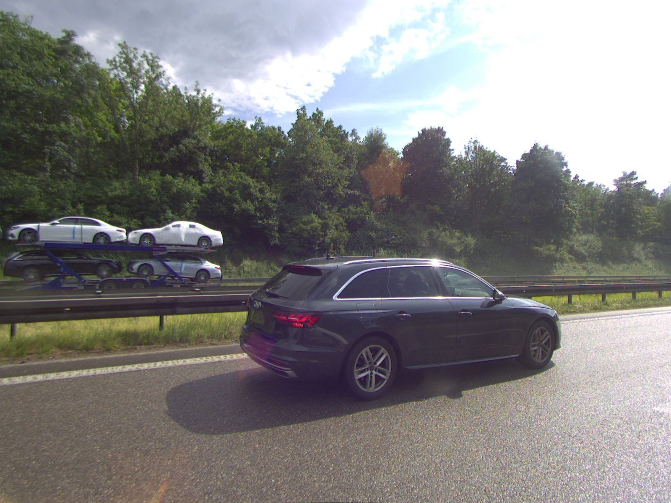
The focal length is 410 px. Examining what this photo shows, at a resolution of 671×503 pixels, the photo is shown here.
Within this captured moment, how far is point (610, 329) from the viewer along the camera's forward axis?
856 cm

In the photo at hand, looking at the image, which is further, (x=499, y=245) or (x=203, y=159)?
(x=499, y=245)

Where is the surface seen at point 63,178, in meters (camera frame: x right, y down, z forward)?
(-20.12, -5.21, 30.74)

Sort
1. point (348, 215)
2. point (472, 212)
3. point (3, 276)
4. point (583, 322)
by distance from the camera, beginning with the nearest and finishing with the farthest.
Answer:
point (583, 322) → point (3, 276) → point (348, 215) → point (472, 212)

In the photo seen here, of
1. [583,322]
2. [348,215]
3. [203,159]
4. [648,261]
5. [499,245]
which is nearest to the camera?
[583,322]

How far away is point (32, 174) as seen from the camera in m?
28.6

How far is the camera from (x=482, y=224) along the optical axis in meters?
55.1

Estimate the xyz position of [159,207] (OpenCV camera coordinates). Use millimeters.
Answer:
(-13504, -3233, 31866)

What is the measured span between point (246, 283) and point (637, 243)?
85080 mm

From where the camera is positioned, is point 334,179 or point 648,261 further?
point 648,261

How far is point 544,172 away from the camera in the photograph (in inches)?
1940

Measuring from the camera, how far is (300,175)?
39638mm

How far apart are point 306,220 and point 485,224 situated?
28.4 metres

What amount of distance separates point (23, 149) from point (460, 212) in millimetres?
48765

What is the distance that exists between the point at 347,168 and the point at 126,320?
39224 millimetres

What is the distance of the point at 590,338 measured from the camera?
738 cm

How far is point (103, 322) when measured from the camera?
7276mm

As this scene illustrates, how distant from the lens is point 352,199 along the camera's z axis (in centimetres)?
4633

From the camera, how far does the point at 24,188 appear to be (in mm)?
27789

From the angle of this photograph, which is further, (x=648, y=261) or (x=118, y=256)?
(x=648, y=261)

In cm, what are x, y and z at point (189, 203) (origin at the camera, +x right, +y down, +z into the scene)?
(-1133, -354, 3219)

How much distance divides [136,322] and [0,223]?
16.7 meters

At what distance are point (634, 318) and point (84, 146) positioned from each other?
4040 centimetres
